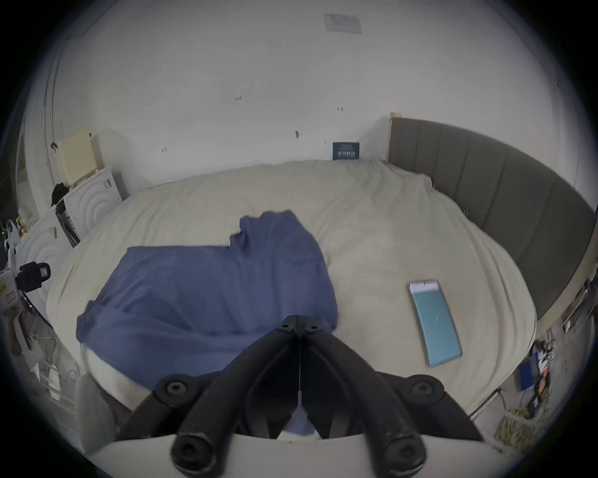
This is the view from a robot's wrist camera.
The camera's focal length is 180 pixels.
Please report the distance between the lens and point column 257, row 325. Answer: Roughly 252 millimetres
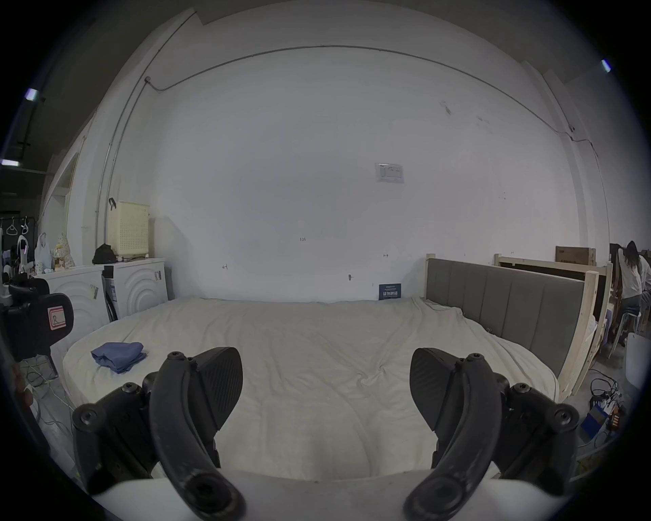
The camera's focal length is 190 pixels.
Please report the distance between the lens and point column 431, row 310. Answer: Roughly 942 millimetres
